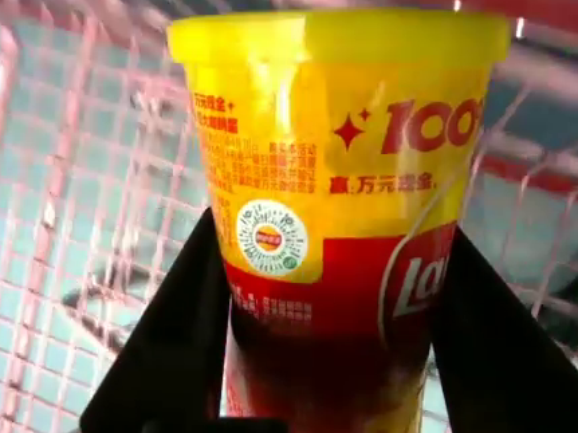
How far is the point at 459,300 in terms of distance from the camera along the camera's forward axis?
0.288 ft

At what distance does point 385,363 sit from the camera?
0.085 m

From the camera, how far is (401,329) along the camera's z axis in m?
0.083

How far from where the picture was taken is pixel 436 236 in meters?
0.078

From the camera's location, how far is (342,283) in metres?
0.076

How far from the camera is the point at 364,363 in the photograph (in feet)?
0.275
